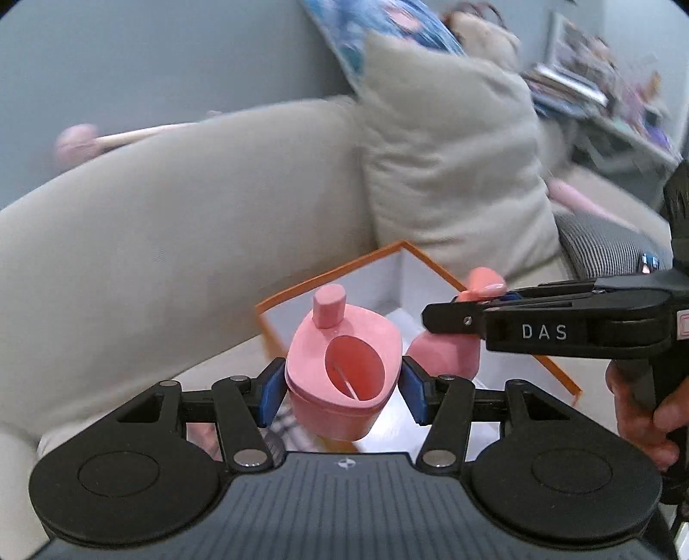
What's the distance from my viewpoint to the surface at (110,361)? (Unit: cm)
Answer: 34.8 centimeters.
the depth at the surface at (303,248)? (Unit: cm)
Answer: 47.6 centimeters.
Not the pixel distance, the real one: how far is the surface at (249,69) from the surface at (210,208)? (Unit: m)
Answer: 0.311 meters.
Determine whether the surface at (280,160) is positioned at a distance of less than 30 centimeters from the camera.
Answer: No.
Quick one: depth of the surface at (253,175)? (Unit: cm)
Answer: 40.9 centimeters.
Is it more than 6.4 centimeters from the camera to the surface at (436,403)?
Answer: Yes.
